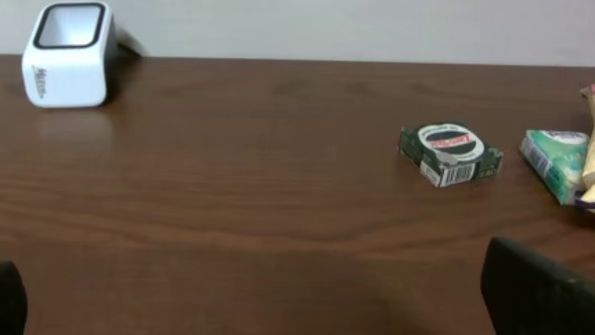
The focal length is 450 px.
Operator: lateral offset of the green packet near (554, 150) from the gripper fingers? Answer in inches. Digits only. Use signs: + is left.
Robot: -10.4
Operator: How far should I advance the hand so its fingertips are level with the green packet near (554, 150)? Answer in inches. Digits only.
Robot: 10.4
Operator: from the fingertips, is the small green box near (443, 147) under 10 inches away
Reply YES or NO.
Robot: NO
